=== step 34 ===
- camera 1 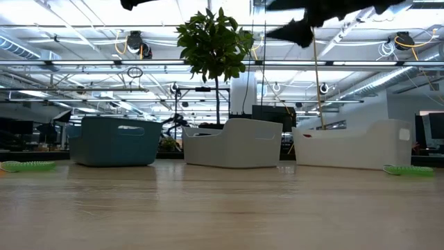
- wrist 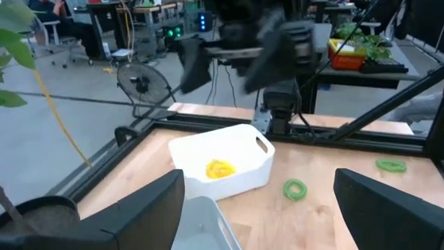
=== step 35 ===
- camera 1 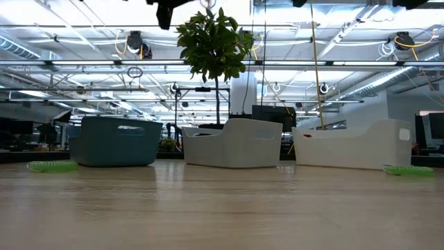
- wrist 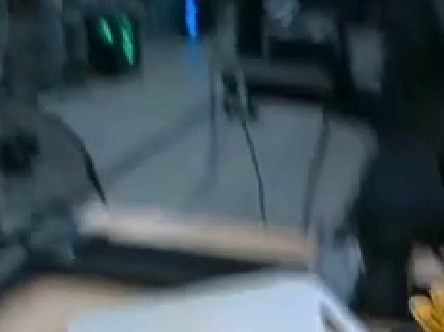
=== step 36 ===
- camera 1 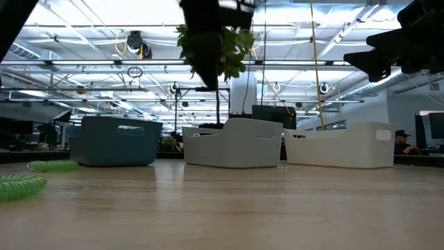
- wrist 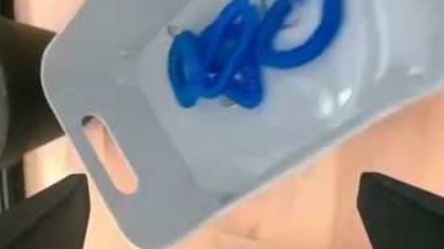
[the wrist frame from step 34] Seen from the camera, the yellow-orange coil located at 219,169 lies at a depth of 57.1 centimetres.
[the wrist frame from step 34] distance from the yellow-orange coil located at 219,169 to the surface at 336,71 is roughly 70.2 centimetres
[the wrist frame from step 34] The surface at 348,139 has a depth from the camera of 65.7 centimetres.
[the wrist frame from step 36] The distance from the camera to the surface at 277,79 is 25.3 centimetres.
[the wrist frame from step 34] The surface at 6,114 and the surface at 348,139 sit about 337.1 centimetres from each other.
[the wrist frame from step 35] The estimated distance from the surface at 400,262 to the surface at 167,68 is 511.5 centimetres.
